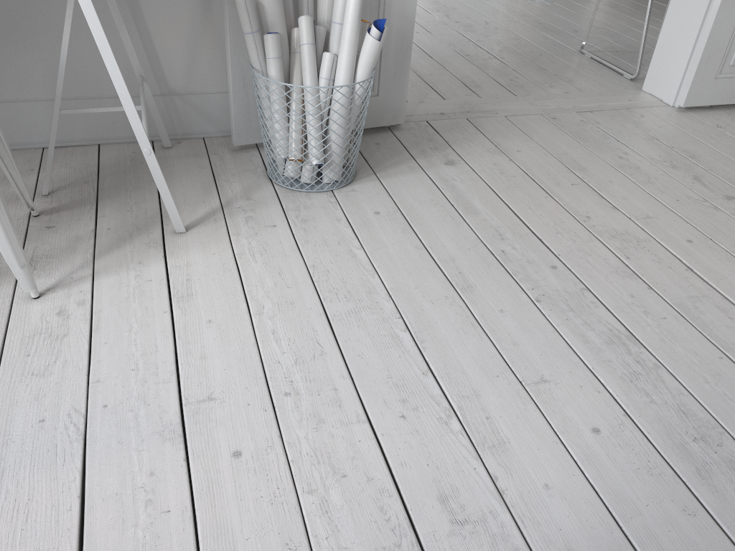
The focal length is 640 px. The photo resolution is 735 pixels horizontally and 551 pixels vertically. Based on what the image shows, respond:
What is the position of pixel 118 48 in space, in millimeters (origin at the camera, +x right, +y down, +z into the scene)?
(-793, -718, 2030)

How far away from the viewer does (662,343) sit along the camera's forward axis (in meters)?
1.50

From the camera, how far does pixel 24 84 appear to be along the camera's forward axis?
6.58 ft

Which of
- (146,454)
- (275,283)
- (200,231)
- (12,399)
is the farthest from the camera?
(200,231)

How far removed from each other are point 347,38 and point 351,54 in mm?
45

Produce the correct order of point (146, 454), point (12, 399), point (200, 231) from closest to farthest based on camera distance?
point (146, 454) → point (12, 399) → point (200, 231)

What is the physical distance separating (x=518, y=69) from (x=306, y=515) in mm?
2672

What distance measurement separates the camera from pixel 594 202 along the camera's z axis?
2.07 m

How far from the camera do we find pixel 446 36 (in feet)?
11.8

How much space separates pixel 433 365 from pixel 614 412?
0.38 metres

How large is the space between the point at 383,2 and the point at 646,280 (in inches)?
48.5

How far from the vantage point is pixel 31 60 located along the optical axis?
197 cm

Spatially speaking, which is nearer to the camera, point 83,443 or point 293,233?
point 83,443

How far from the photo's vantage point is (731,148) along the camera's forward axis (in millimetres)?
2514

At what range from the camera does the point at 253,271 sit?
1625 mm

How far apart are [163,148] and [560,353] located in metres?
1.48

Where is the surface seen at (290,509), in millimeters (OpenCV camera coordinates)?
(-130, 400, 1076)

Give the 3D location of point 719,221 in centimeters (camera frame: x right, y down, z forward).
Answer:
(111, -16, 201)

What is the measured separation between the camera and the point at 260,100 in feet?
6.33

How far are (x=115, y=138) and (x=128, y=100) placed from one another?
2.43ft

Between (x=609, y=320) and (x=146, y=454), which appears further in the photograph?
(x=609, y=320)

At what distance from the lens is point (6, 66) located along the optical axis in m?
1.96

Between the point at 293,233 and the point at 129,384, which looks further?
the point at 293,233
